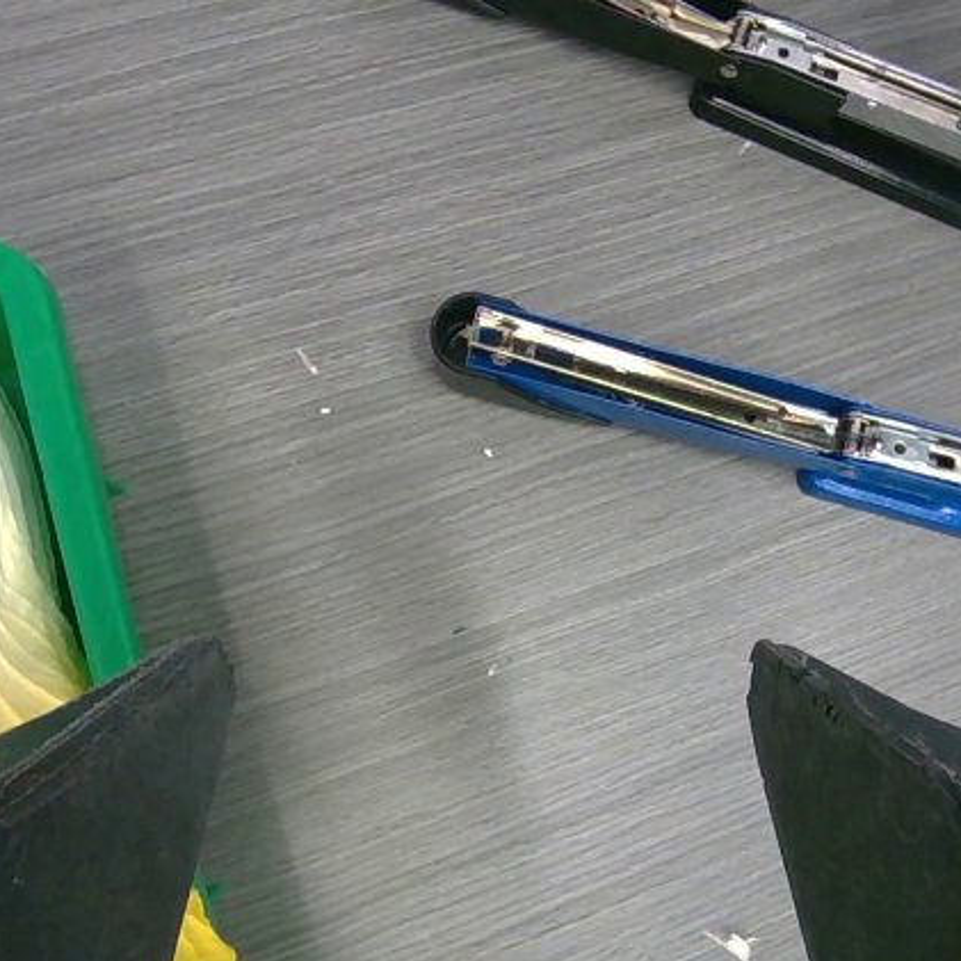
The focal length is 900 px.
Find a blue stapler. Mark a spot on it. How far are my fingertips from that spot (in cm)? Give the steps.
Where the fingertips would meet: pixel (486, 662), depth ≈ 14.9 cm
Blue stapler: pixel (866, 457), depth ≈ 29.4 cm
Ahead = object depth - fingertip depth = 29.4 - 14.9 = 14.5 cm
Right of the fingertips ≈ 12.2 cm
Down from the fingertips ≈ -5.0 cm
Total distance = √(ahead² + right² + down²) = √(14.5² + 12.2² + (-5.0)²) = 19.6 cm
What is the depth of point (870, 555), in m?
0.320
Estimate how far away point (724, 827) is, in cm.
30.3
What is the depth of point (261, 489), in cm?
28.9
